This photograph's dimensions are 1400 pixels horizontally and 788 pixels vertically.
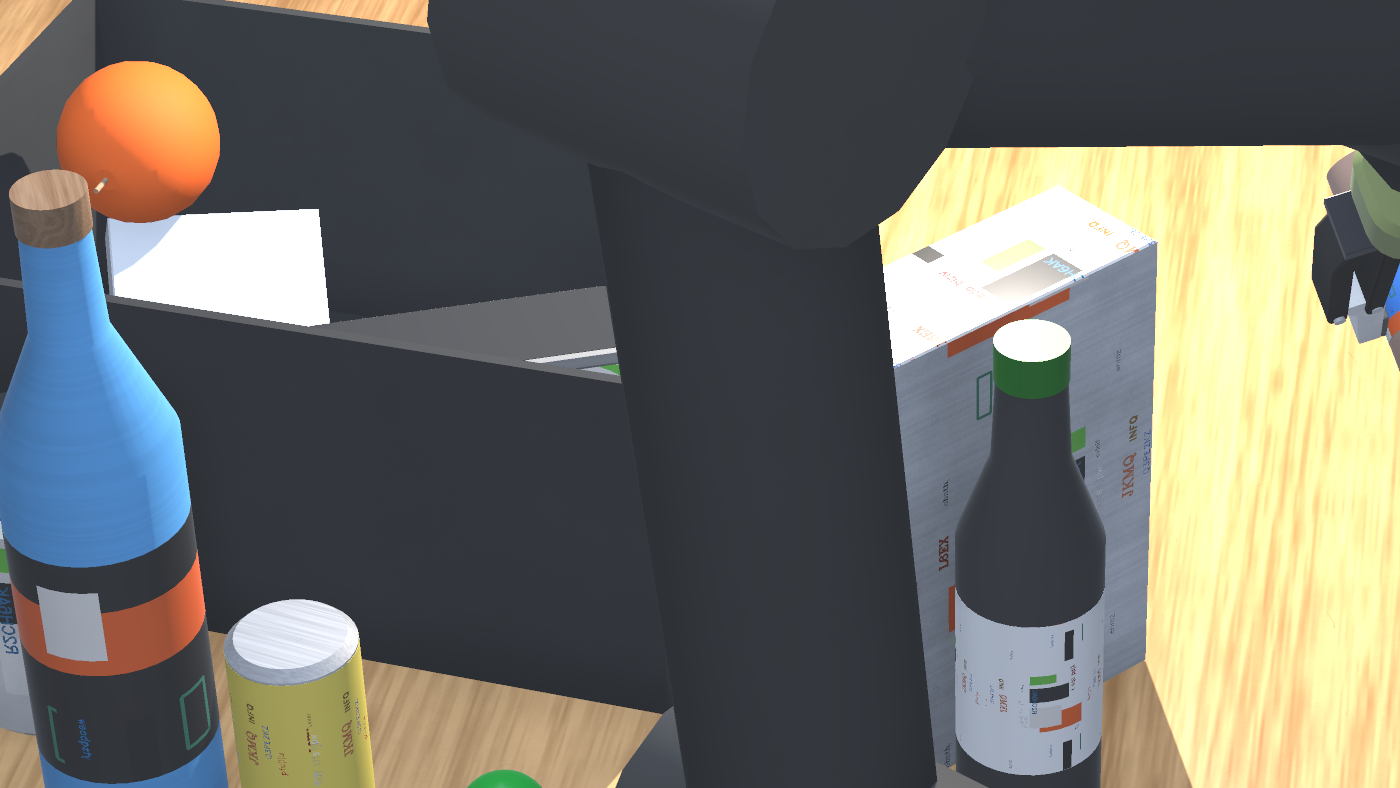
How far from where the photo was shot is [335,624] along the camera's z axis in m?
1.592

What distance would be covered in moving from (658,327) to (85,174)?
0.720 meters

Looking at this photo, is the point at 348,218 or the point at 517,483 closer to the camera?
the point at 517,483

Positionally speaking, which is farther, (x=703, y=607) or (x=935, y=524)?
(x=935, y=524)

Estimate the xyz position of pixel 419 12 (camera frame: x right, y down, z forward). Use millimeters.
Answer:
(-158, -215, 2286)

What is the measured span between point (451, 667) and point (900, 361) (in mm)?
300

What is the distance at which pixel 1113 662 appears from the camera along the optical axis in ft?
5.760

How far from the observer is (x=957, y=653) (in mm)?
1641

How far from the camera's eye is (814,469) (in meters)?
1.225

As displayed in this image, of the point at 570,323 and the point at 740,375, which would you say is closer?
the point at 740,375

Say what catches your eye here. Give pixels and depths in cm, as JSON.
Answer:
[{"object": "bottle", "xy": [99, 528], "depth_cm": 159.3}]

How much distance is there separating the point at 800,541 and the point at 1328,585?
0.624 m

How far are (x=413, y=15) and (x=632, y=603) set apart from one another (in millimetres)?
649

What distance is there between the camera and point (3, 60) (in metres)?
2.258

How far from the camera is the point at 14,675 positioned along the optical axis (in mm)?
1731

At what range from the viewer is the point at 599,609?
1.731 metres

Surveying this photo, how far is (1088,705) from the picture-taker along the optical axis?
1.639 m

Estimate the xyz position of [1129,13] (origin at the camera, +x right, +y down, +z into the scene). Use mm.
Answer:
(127, -112, 1200)
